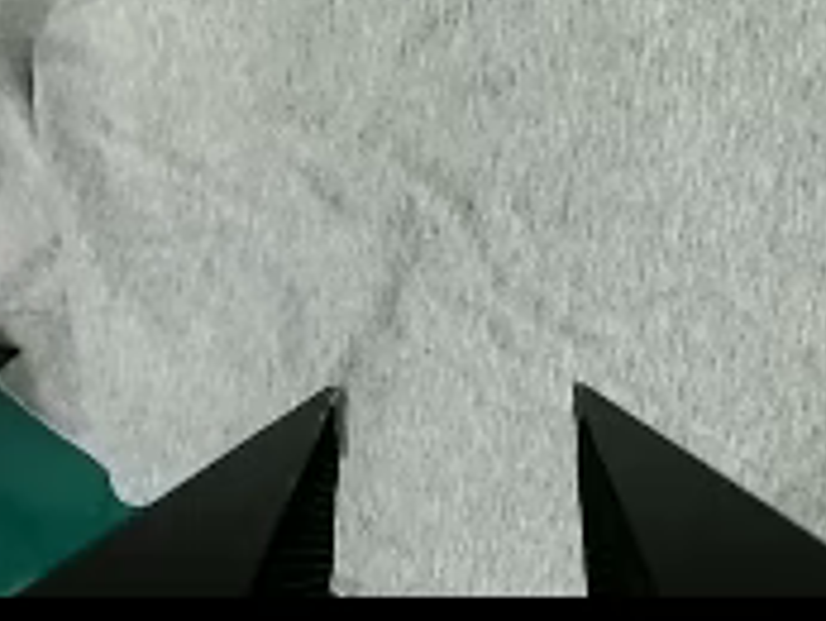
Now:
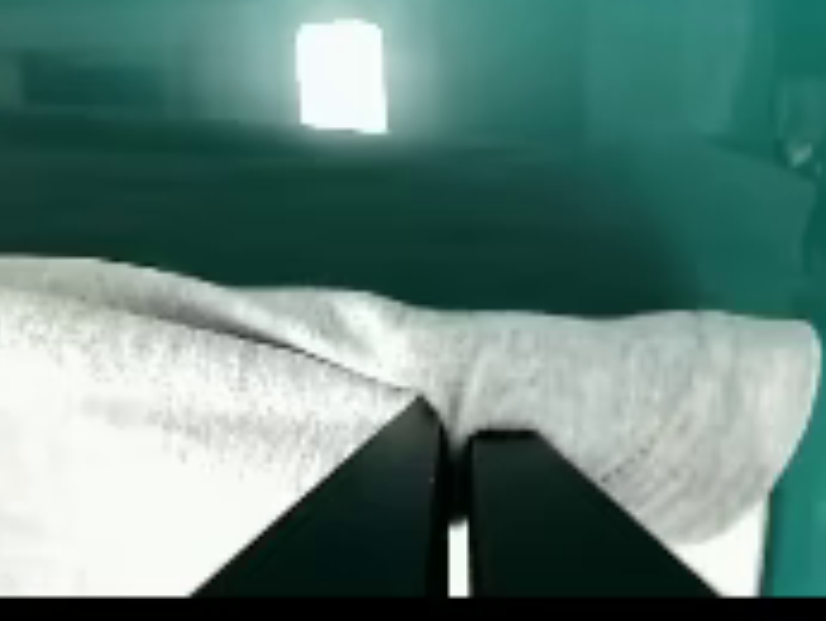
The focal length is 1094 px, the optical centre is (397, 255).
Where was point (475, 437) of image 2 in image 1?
on the gripper
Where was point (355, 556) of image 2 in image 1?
on the gripper
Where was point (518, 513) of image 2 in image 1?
on the gripper
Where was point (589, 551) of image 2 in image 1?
on the gripper
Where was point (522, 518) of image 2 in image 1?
on the gripper
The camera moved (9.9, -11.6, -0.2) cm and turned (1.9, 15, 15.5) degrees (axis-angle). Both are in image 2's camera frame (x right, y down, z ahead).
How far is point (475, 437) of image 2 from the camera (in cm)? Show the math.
In image 1: it moves with the camera, so can't triangulate
Depth ≈ 14.7 cm
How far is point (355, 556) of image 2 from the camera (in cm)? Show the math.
In image 1: it moves with the camera, so can't triangulate
Depth ≈ 11.1 cm
